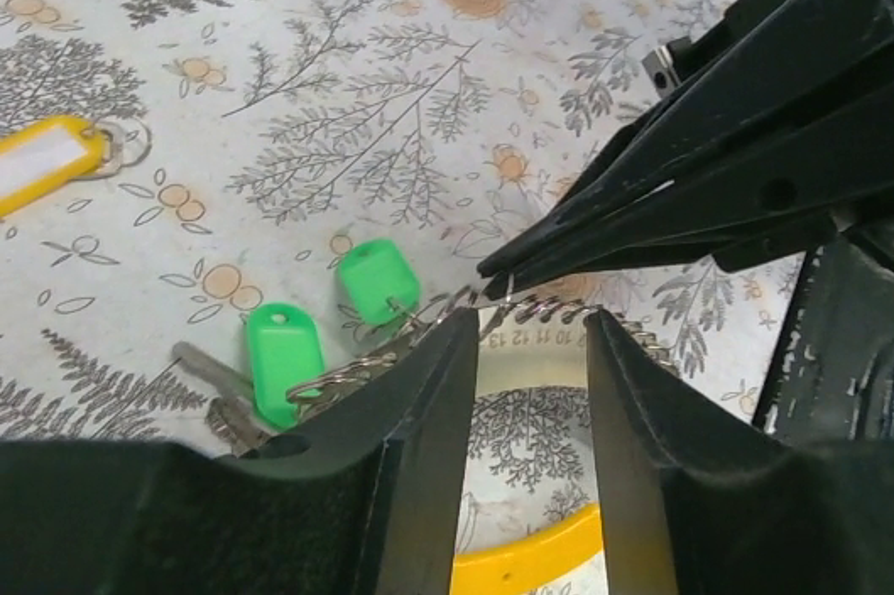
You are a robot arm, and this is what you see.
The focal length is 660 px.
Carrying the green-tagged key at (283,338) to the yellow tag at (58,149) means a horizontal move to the left in the frame.
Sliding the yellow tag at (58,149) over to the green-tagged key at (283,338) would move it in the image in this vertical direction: down.
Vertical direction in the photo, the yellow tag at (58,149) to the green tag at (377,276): down.
